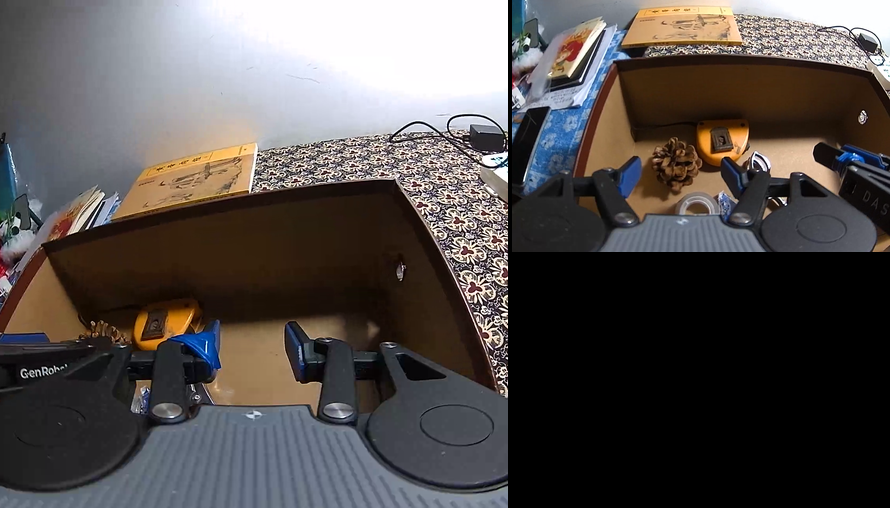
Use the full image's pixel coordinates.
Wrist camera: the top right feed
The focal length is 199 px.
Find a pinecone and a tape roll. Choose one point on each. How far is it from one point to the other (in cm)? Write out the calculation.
Pinecone: at (676, 167), depth ≈ 18.8 cm
Tape roll: at (695, 203), depth ≈ 19.1 cm
Offset in the image plane ≈ 4.5 cm
Depth offset = 19.1 − 18.8 = 0.3 cm
Total distance = √(offset in the image plane² + depth offset²) = √(4.5² + 0.3²) = 4.5 cm
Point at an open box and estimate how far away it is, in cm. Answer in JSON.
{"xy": [731, 84], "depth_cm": 19.6}
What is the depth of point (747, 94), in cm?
20.3
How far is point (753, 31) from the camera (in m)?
0.415
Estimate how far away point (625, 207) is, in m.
0.065
